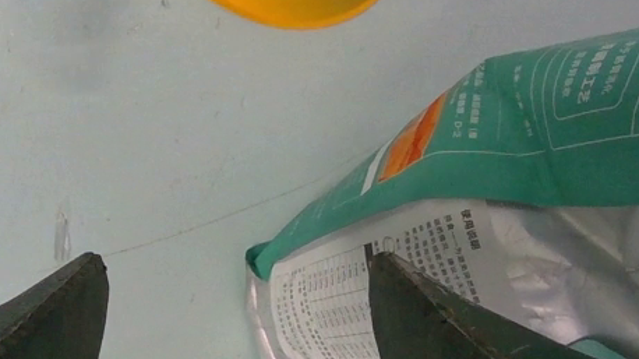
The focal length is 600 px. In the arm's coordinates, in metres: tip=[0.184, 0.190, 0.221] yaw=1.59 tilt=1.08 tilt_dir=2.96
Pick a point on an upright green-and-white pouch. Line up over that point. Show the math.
Upright green-and-white pouch: at (618, 134)
Where the gripper would land: (116, 278)
Gap right in the picture: about 0.104 m
Gap up in the picture: about 0.035 m
Picture right, in the arm's axes = (cos(yaw), sin(yaw)) = (cos(1.59), sin(1.59)) = (-0.019, 1.000)
Picture up, in the arm's axes = (-sin(yaw), cos(yaw)) = (-1.000, -0.019)
Move = gap right * picture right + gap up * picture up = 0.104 * (-0.019, 1.000) + 0.035 * (-1.000, -0.019) = (-0.037, 0.103) m
New position = tip + move = (0.184, 0.190) + (-0.037, 0.103) = (0.147, 0.293) m
Distance to move = sqrt((-0.037)^2 + 0.103^2) = 0.109 m
Lined up before moving (within 0.02 m)? 0.109 >= 0.02, so no
